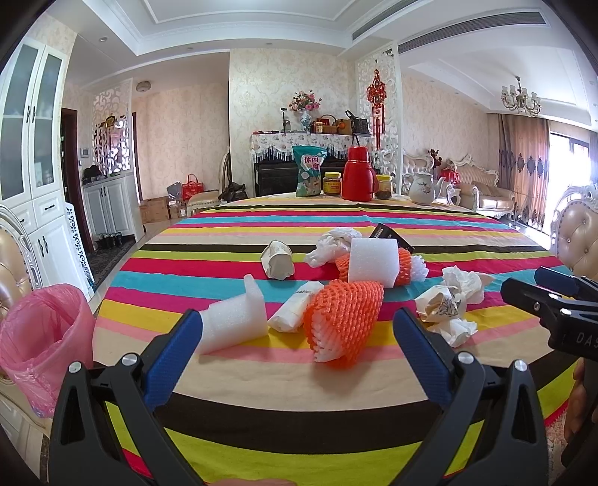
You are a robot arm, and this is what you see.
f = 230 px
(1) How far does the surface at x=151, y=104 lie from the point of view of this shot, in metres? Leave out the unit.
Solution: 2.993
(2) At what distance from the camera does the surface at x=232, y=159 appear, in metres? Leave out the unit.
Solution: 2.648
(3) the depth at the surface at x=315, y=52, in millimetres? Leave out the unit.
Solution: 2359
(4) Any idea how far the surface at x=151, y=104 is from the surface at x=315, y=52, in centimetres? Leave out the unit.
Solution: 300.4
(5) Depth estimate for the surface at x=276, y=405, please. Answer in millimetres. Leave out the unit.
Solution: 170
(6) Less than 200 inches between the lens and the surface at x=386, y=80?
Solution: Yep
